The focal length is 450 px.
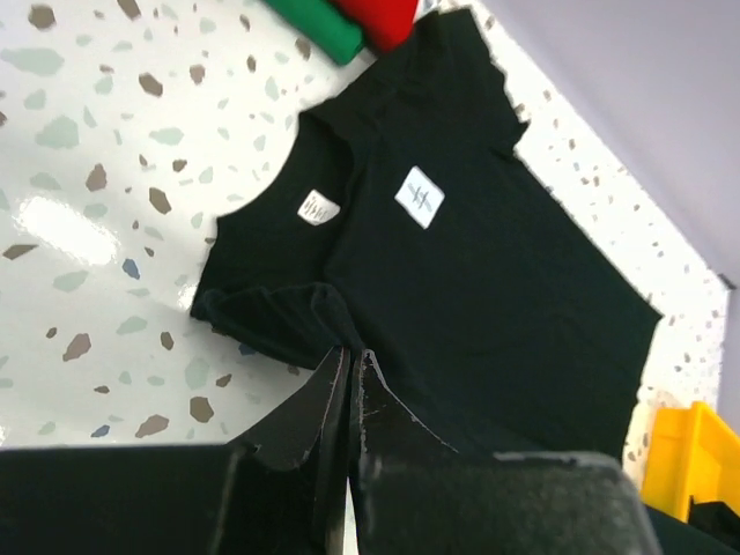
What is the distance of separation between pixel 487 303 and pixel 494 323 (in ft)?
0.079

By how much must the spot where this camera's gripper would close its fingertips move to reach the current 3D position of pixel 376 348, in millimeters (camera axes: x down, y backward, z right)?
(38, -273, 7)

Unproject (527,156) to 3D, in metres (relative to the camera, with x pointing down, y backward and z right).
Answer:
(-0.162, -0.584, 0.196)

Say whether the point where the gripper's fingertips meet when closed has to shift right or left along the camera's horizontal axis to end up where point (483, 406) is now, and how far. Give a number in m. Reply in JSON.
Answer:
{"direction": "right", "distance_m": 0.124}

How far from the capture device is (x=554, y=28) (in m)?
0.590

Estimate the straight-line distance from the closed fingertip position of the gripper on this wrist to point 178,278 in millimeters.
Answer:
240

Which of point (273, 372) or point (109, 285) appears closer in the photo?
point (109, 285)

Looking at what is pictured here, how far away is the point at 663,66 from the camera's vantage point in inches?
22.76

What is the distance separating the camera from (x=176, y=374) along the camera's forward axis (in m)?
0.331

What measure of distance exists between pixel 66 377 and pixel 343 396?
280mm

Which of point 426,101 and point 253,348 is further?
point 426,101

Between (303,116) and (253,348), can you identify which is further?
(303,116)

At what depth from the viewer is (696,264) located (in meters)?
0.814

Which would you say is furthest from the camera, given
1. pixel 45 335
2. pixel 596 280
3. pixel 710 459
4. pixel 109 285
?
pixel 710 459

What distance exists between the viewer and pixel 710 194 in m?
0.725

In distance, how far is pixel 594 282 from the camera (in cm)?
63.1

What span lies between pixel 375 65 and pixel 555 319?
373 millimetres

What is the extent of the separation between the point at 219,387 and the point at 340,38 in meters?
0.328

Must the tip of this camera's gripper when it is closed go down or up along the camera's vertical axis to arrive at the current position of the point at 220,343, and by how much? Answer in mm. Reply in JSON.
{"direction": "down", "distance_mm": 25}

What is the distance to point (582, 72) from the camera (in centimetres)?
62.9

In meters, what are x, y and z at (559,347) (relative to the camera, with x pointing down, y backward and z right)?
(0.084, -0.570, 0.231)

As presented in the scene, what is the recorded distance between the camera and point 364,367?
120 mm

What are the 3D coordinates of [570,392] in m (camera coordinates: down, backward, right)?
(0.142, -0.573, 0.247)

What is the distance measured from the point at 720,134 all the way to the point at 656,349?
327 mm

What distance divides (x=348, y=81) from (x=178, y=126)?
17.5 cm

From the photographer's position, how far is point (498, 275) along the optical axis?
52.7 cm

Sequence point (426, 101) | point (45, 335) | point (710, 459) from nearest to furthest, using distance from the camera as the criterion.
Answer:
point (45, 335) < point (426, 101) < point (710, 459)
